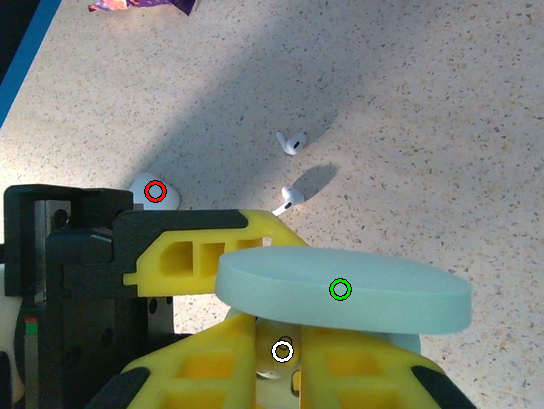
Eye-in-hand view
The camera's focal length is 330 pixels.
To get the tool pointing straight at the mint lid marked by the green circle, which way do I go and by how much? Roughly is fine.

To face the mint lid marked by the green circle head-on, the hand should translate 1 cm right and 3 cm up.

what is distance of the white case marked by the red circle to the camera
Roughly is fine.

The camera is separated from the white case marked by the red circle by 34 cm.

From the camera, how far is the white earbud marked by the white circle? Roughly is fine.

The distance between the lens and the white earbud marked by the white circle is 9 cm.

